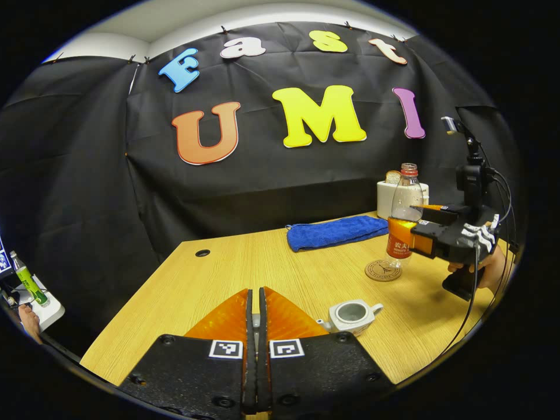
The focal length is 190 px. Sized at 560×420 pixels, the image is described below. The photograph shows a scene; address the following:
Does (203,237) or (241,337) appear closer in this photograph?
(241,337)

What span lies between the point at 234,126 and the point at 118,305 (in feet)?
3.223

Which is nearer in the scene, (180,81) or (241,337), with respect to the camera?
(241,337)

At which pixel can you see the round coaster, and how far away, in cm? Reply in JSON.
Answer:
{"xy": [382, 270], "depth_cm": 36.3}

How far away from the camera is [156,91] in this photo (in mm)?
581

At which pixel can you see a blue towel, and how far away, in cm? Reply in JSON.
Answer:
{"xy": [335, 232], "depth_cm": 58.7}

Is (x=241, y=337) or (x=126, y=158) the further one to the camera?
(x=126, y=158)

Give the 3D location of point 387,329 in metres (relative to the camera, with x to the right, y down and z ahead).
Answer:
(0.183, 0.213, 0.202)

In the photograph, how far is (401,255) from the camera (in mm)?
297

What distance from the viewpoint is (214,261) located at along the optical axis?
1.697 feet

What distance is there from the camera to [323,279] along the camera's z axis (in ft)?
1.271

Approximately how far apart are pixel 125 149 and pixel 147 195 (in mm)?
281

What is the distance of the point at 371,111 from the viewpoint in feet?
2.087

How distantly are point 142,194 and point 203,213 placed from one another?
1.016 feet

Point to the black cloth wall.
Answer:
(77, 175)

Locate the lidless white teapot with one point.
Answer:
[352,315]

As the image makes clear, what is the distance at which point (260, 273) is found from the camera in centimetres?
44.2

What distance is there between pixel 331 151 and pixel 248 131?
335mm

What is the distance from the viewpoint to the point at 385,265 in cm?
38.3

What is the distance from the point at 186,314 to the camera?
0.913ft

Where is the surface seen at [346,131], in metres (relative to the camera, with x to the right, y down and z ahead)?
(0.280, -0.357, 0.663)
